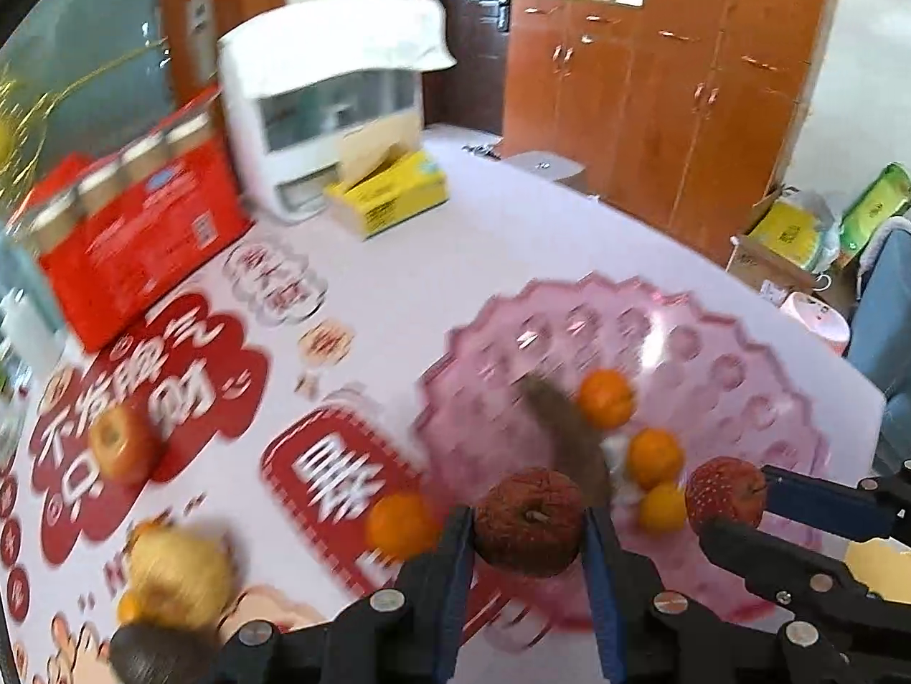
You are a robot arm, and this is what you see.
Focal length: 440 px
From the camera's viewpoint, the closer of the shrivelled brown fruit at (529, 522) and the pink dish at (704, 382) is the shrivelled brown fruit.
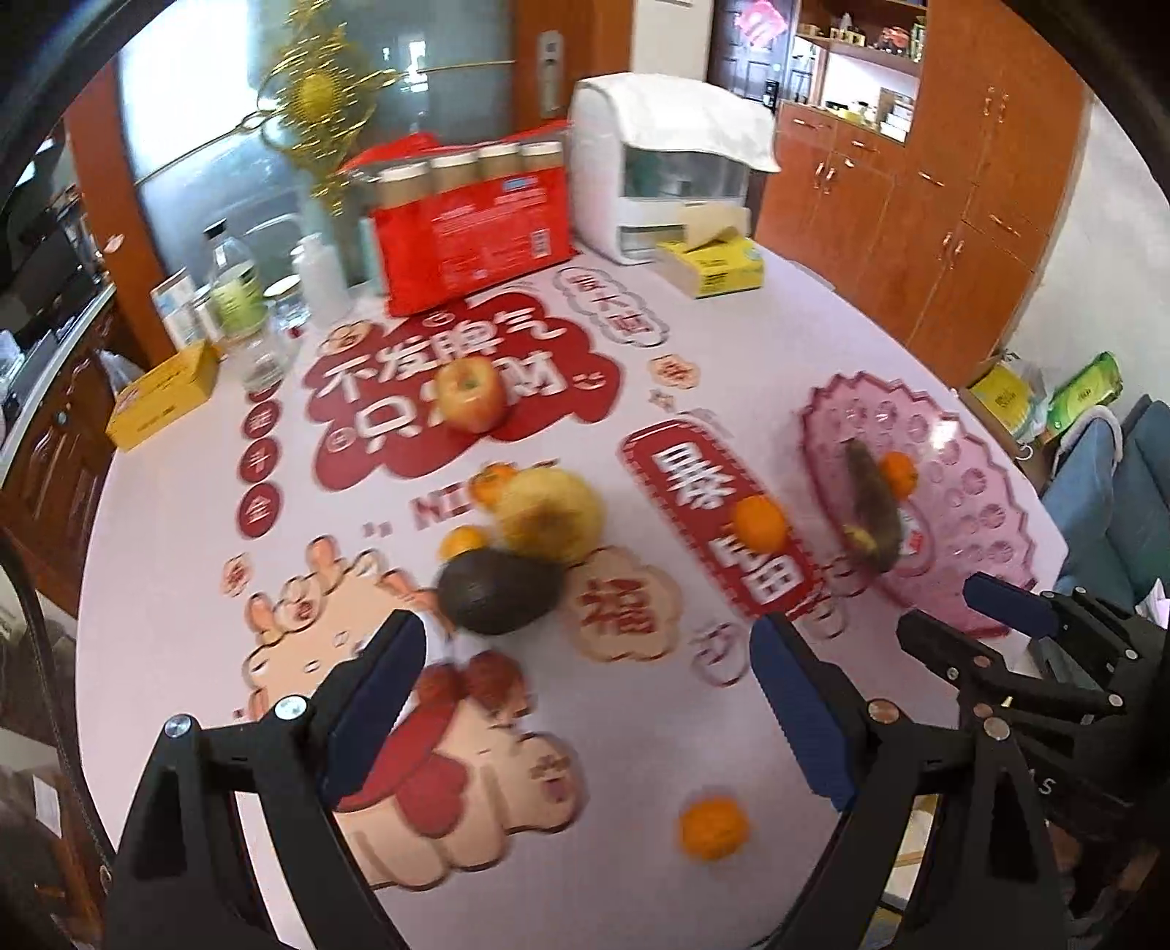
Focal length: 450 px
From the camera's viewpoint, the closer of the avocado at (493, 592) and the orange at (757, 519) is the avocado.
